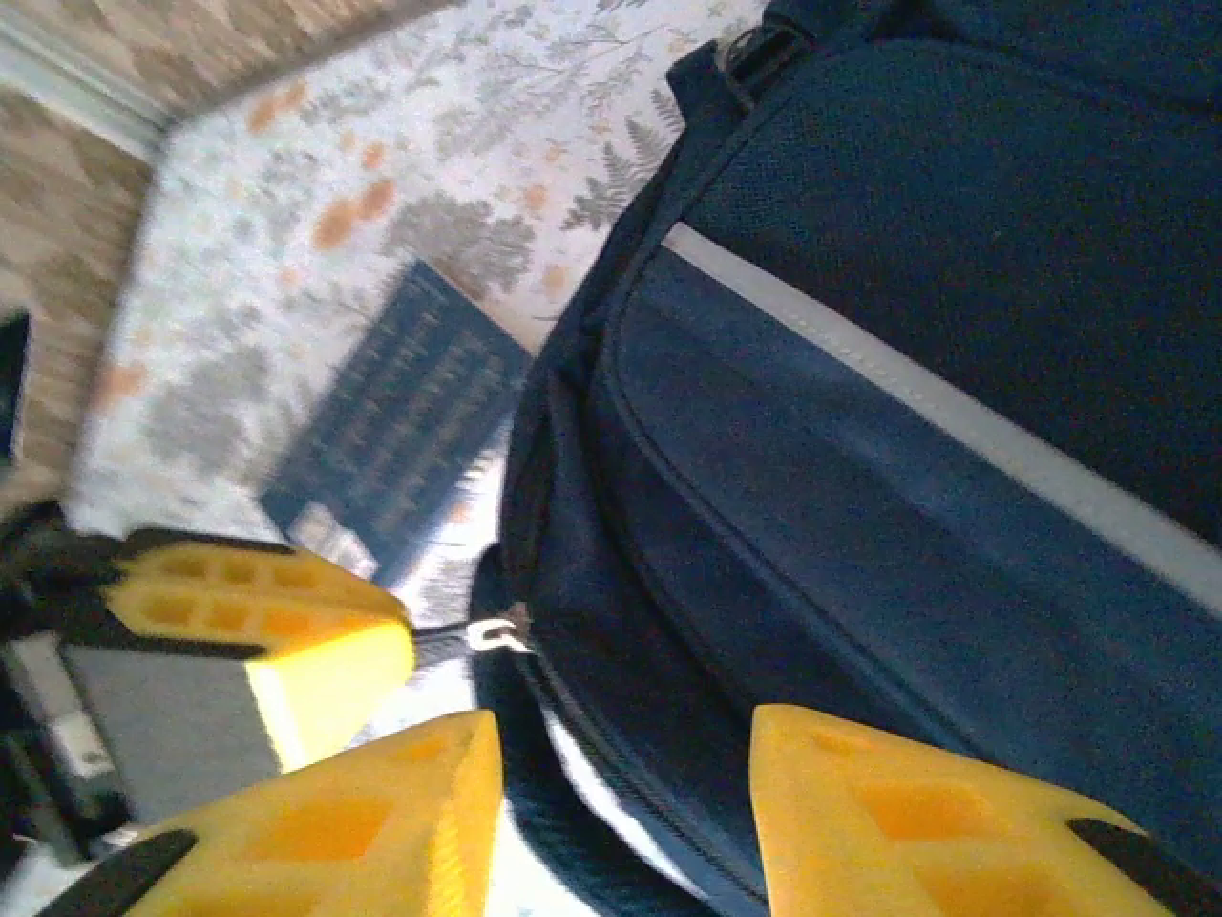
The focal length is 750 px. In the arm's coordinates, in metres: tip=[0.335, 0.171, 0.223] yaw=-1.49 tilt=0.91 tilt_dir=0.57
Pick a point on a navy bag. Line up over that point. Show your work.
Navy bag: at (867, 453)
Where the gripper would land: (854, 726)
Gap right in the image ~ 0.012 m
Gap up in the image ~ 0.068 m
Image right, in the arm's axes = (cos(yaw), sin(yaw)) = (cos(-1.49), sin(-1.49)) = (0.081, -0.997)
Image up, in the arm's axes = (-sin(yaw), cos(yaw)) = (0.997, 0.081)
Move = gap right * image right + gap up * image up = 0.012 * (0.081, -0.997) + 0.068 * (0.997, 0.081) = (0.069, -0.006) m
Goal = tip + move = (0.335, 0.171) + (0.069, -0.006) = (0.404, 0.165) m
Distance to move = sqrt(0.069**2 + (-0.006)**2) = 0.069 m
Lined up to begin with (within 0.02 m)? 0.069 >= 0.02, so no
